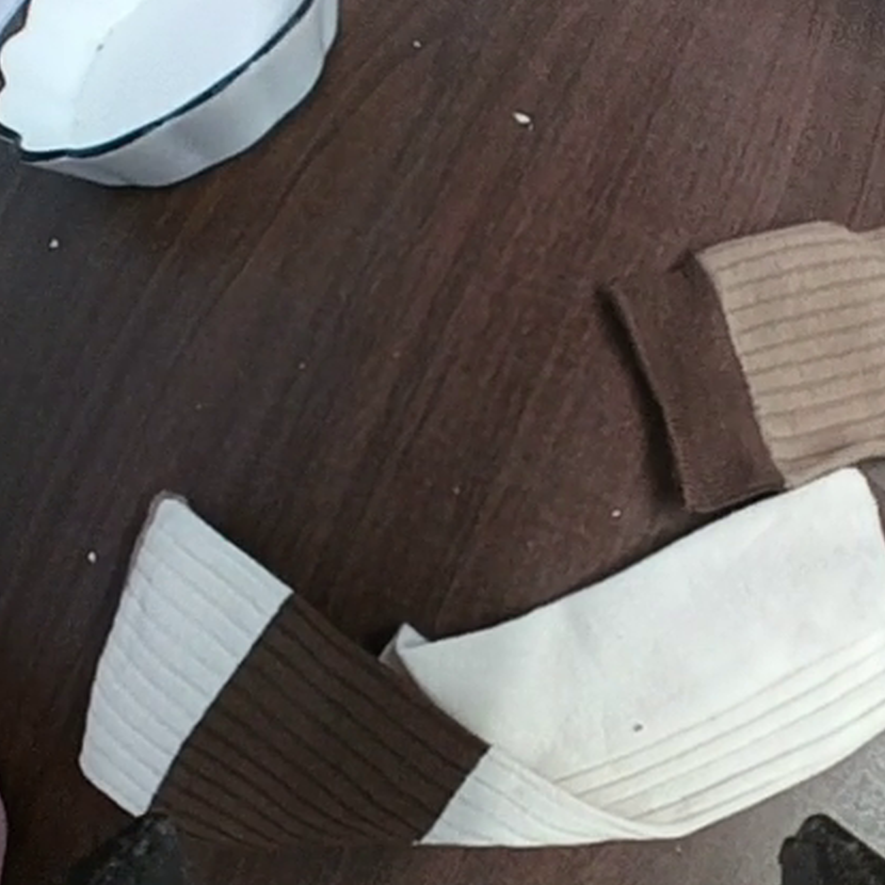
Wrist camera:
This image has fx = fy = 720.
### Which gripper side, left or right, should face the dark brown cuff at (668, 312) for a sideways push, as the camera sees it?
right

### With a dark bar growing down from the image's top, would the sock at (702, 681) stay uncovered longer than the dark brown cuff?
yes

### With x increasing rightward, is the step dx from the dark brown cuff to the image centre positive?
no

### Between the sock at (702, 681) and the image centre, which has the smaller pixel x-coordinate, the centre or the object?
the centre

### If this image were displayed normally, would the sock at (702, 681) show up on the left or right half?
right

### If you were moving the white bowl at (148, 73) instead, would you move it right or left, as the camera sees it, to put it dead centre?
right

